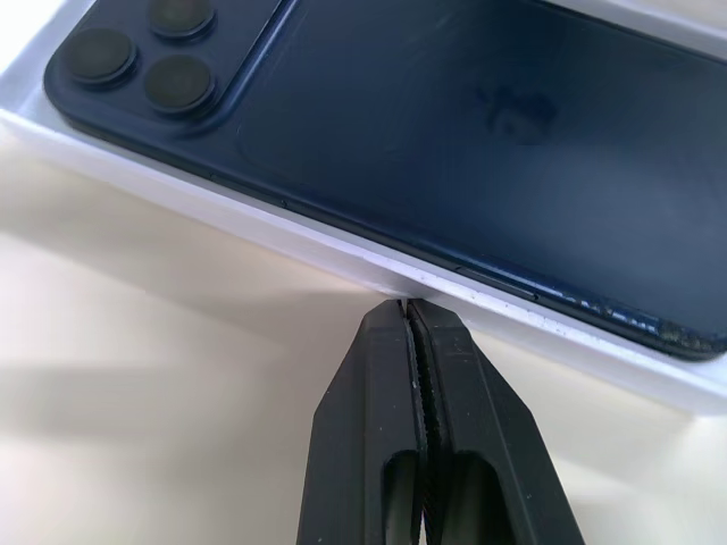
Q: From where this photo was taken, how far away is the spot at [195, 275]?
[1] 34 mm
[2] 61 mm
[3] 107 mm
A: 3
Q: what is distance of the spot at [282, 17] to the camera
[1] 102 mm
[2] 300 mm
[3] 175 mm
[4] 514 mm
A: 1
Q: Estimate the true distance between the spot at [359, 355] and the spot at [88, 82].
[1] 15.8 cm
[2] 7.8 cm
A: 2
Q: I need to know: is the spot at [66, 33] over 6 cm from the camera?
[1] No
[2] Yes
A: 2
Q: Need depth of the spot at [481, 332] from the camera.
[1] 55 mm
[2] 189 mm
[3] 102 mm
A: 3
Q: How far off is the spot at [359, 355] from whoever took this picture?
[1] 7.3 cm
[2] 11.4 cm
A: 1
